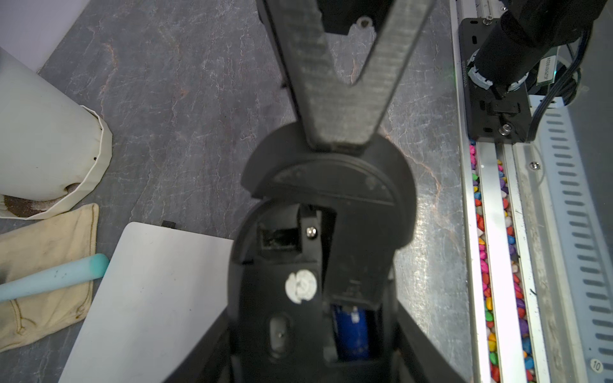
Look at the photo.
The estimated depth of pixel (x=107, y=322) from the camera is 227 millimeters.
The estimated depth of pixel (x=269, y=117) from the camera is 307 millimeters.
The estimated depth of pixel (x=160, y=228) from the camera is 256 millimeters.
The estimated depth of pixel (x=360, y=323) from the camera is 69 millimeters.
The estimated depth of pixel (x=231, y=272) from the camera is 72 millimeters.
